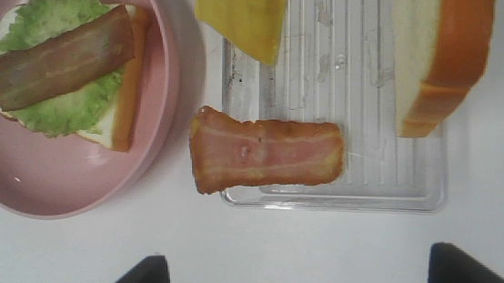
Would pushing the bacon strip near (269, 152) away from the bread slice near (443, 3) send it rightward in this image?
No.
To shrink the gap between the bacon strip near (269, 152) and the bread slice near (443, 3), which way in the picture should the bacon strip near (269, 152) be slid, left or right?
Right.
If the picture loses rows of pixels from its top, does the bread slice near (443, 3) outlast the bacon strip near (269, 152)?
No.
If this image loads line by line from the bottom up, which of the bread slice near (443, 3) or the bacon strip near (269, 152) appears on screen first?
The bacon strip.
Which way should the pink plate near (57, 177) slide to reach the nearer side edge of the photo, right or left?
Left.
